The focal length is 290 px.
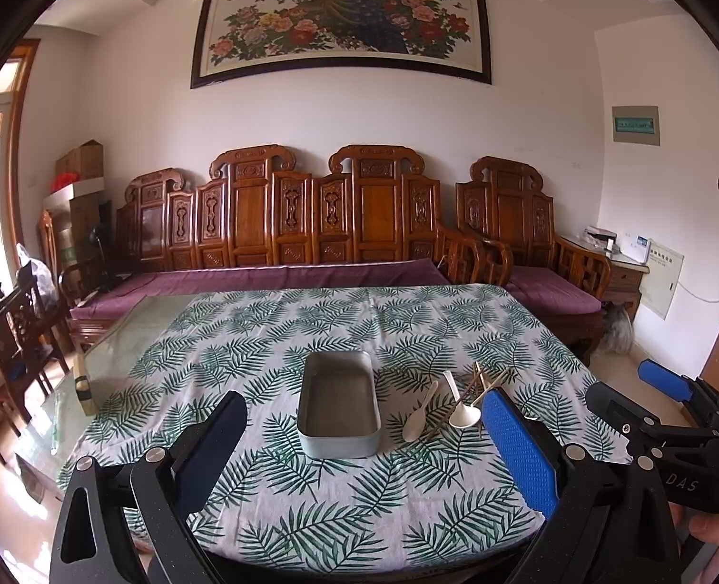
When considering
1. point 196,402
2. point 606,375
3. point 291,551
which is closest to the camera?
point 291,551

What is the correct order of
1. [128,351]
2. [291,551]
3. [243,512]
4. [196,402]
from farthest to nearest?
[128,351] > [196,402] > [243,512] > [291,551]

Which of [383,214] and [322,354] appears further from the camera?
[383,214]

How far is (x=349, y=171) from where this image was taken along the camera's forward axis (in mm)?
1520

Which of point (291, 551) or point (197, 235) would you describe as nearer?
point (291, 551)

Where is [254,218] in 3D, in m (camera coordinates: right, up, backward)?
(-0.584, 0.417, -1.533)

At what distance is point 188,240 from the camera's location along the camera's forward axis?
60.21 inches

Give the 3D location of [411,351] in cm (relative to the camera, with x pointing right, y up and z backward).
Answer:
(11.9, -13.4, -64.7)

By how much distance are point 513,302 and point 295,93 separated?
5.042 feet

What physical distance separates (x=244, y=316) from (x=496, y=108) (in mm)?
1789

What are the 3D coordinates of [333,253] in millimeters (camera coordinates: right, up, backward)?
(-143, 211, -1590)

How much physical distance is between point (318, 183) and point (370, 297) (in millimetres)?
900

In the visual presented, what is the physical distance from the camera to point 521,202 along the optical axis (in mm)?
1555

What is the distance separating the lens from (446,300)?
891 mm

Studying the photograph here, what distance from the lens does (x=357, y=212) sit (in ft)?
5.090

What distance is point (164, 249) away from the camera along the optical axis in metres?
1.528

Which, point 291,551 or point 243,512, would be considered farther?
point 243,512

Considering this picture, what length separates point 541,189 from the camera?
5.167ft

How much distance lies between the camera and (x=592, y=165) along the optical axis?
150.4cm

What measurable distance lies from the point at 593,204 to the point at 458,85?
1.308 meters

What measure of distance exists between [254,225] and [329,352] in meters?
1.221

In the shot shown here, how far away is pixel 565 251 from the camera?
57.34 inches

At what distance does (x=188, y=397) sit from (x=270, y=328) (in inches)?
11.63
